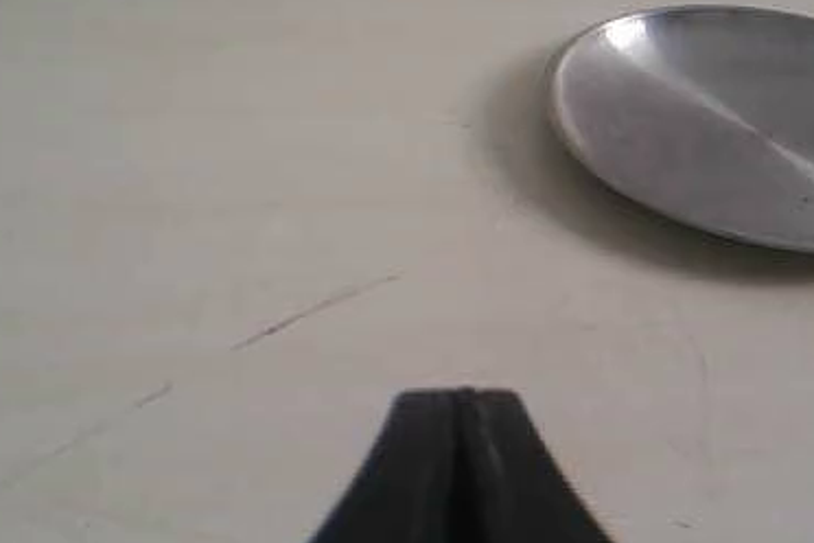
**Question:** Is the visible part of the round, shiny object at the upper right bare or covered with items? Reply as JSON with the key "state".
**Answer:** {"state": "bare"}

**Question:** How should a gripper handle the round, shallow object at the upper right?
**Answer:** Grip it gently by its rim and lift it slowly, keeping it level.

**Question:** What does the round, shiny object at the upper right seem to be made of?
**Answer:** Grey metal

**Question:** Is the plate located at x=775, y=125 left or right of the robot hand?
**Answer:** Right

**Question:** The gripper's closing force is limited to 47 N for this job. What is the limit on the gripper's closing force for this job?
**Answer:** 47 N

